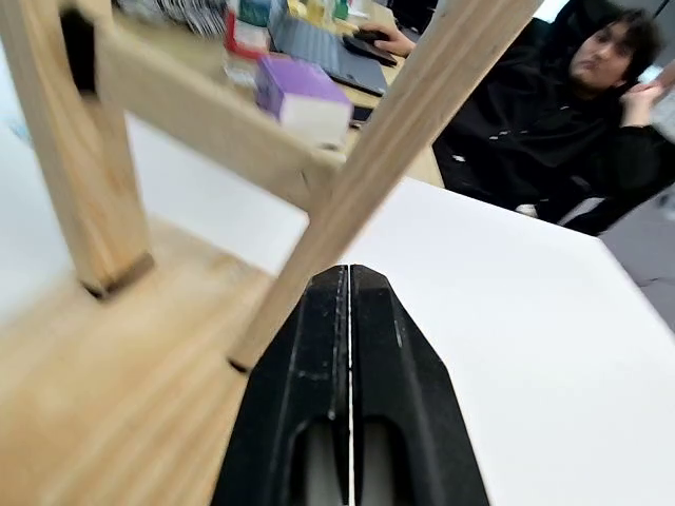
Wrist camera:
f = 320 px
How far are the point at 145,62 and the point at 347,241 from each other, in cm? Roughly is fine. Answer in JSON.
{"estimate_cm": 10}
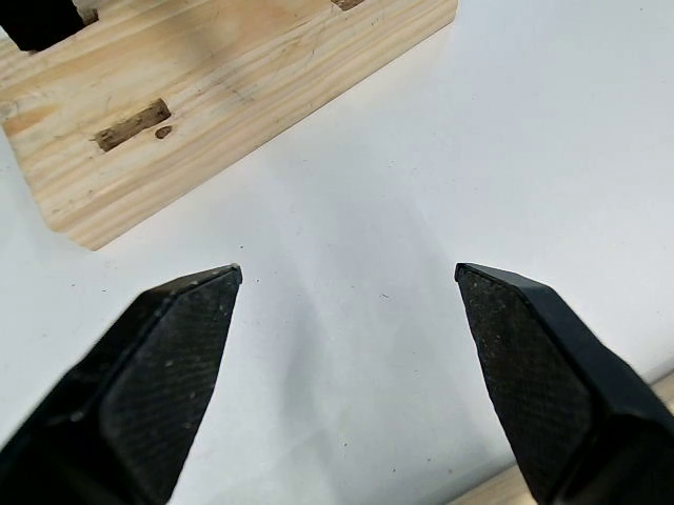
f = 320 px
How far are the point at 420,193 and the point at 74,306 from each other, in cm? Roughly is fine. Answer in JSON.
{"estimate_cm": 17}
